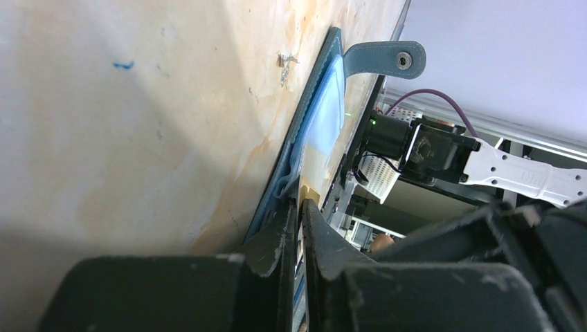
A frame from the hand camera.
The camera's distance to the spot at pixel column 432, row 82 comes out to 724 mm.
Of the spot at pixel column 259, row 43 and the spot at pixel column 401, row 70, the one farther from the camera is the spot at pixel column 401, row 70.
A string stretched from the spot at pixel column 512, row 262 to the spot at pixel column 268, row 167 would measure 147 mm.
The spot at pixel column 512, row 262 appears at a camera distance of 164 mm.
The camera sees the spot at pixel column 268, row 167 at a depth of 120 mm.
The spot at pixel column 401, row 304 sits 30 mm from the camera.
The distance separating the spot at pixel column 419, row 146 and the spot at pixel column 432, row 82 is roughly 383 mm.
